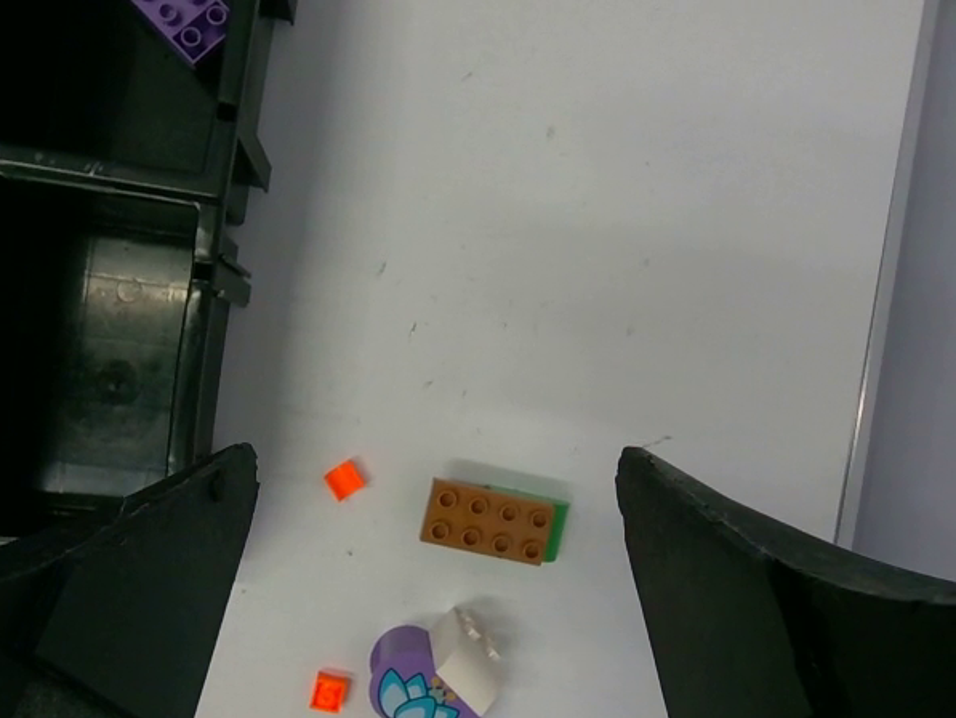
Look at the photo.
### Right or left: which way would the small orange lego @ (332, 688) need to move to be horizontally centred in the frame?
right

### With the gripper held still, would the purple lego @ (409, 696) need to move right to line up with it? True or false?
true

